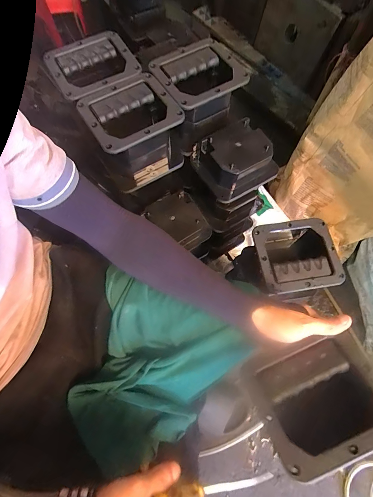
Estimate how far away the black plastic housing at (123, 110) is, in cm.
51.7
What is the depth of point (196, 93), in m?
0.483
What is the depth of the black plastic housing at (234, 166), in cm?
54.7
